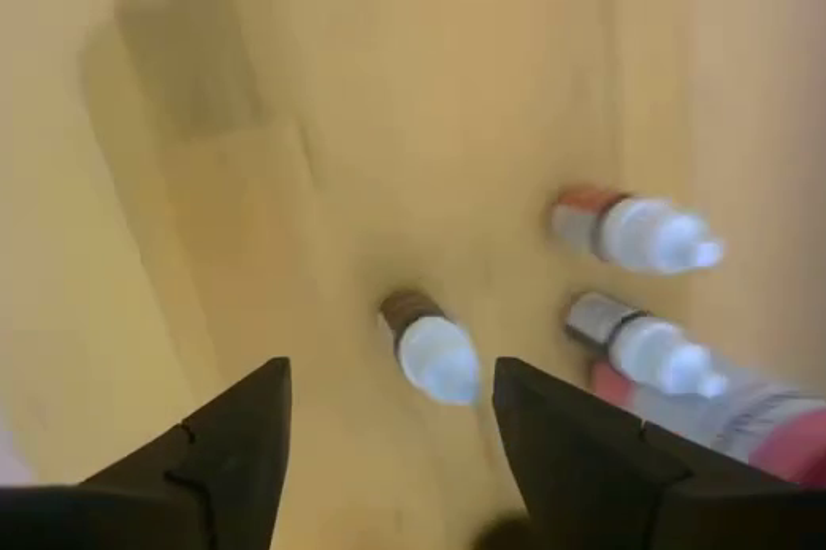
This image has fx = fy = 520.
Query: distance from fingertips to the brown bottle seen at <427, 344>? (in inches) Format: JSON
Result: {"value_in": 0.7}
